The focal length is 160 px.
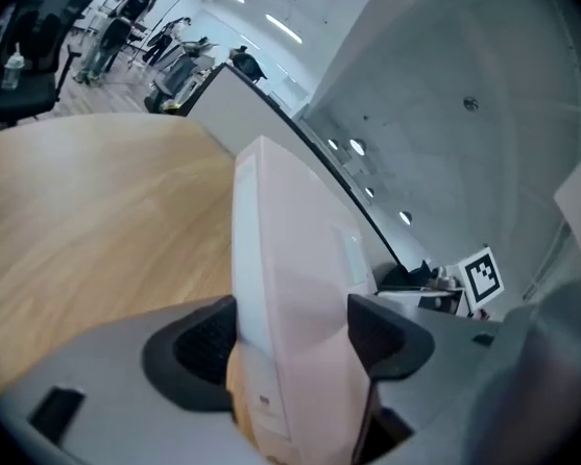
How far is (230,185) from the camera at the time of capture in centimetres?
41.1

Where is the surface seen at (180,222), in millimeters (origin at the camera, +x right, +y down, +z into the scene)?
(-175, -13, 222)

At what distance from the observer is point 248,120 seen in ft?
1.630

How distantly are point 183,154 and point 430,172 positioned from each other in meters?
4.956

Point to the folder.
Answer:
(293, 267)

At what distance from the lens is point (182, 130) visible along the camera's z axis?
1.204ft

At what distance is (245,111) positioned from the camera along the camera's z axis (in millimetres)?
477

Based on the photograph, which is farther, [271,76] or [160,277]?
[271,76]

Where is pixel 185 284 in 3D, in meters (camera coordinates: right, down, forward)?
(-0.133, 0.067, 0.176)

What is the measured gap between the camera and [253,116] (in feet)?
1.604

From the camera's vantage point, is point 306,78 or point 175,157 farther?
point 306,78

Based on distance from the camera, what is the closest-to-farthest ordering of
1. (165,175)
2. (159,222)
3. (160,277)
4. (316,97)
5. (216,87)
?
(160,277) → (159,222) → (165,175) → (216,87) → (316,97)

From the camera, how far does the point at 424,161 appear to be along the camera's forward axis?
2991 mm

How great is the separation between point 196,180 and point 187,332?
347 mm

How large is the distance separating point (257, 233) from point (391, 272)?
101.4cm

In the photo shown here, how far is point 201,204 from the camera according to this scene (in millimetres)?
283

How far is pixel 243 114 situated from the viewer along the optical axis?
484 millimetres

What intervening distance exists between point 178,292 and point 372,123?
16.993ft
